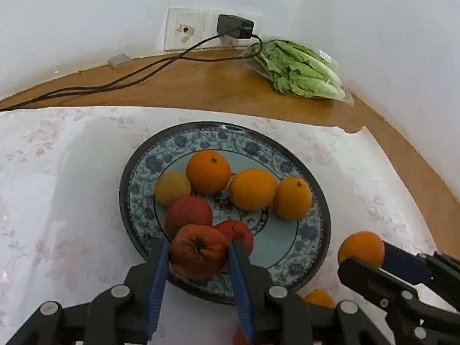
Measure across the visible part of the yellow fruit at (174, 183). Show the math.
Actual size ≈ 2.7 cm
Edges: (154, 196), (186, 177)
Apparent size = √((186 - 154)² + (196 - 177)²) = 37 px
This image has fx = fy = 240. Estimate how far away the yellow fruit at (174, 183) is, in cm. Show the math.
Depth = focal length × actual size / apparent size = 240 × 2.7 / 37 = 17.5 cm
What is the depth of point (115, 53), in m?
0.346
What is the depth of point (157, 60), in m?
0.380
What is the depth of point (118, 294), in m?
0.075
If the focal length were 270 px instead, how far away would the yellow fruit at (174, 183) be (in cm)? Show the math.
Depth = focal length × actual size / apparent size = 270 × 2.7 / 37 = 19.7 cm
